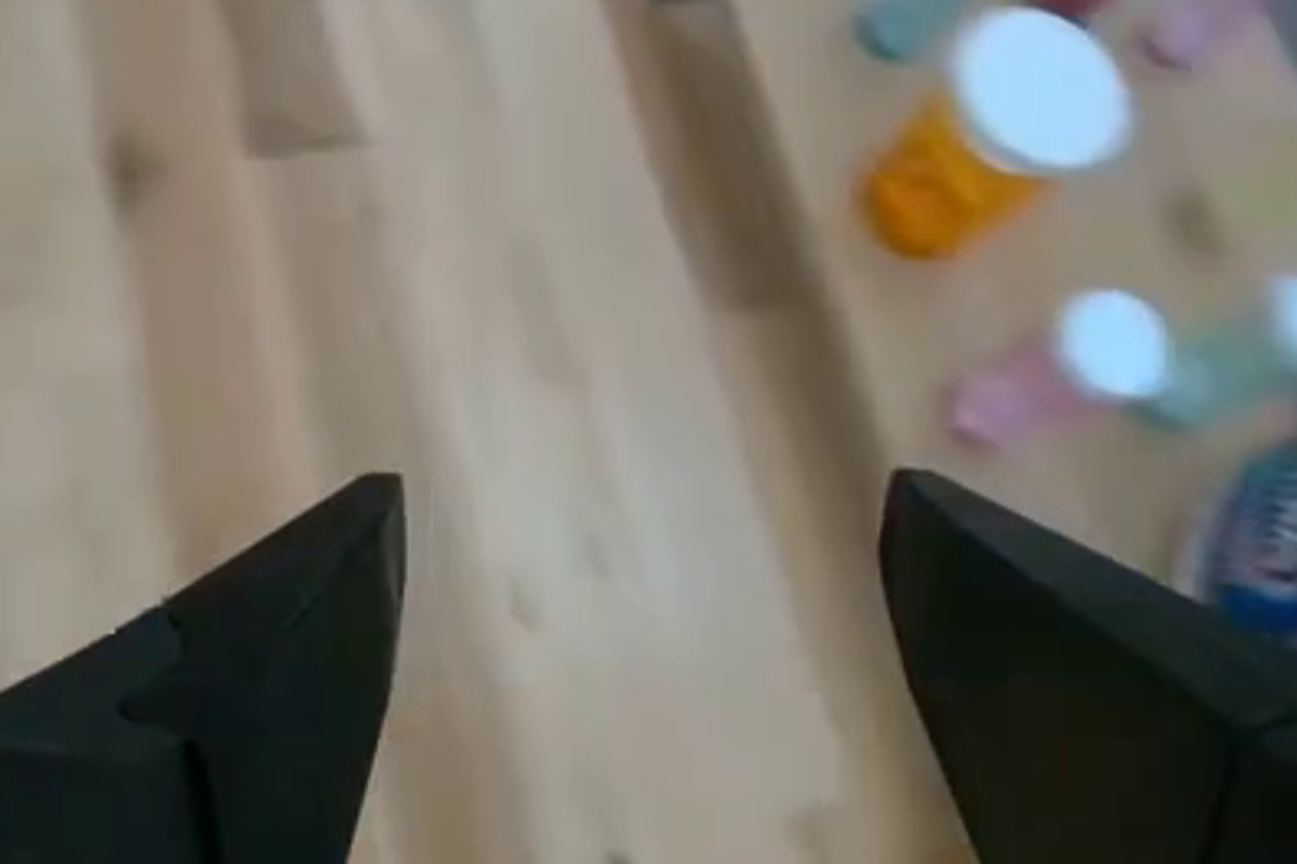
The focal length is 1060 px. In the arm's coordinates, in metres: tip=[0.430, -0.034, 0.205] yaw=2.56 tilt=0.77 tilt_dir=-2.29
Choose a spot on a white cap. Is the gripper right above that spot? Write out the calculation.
White cap: at (1035, 73)
Going straight down, the gripper lands at: (487, 692)
Error right in the image ≈ 0.123 m
Error up in the image ≈ 0.138 m
Image right, in the arm's axes = (cos(yaw), sin(yaw)) = (cos(2.56), sin(2.56)) = (-0.836, 0.549)
Image up, in the arm's axes = (-sin(yaw), cos(yaw)) = (-0.549, -0.836)
Move = error right · image right + error up · image up = 0.123 · (-0.836, 0.549) + 0.138 · (-0.549, -0.836) = (-0.179, -0.048) m
Goal = tip + move = (0.430, -0.034) + (-0.179, -0.048) = (0.251, -0.082) m
Length of the move = √((-0.179)² + (-0.048)²) = 0.185 m
Lined up (within 0.02 m)? 0.185 ≥ 0.02, so no
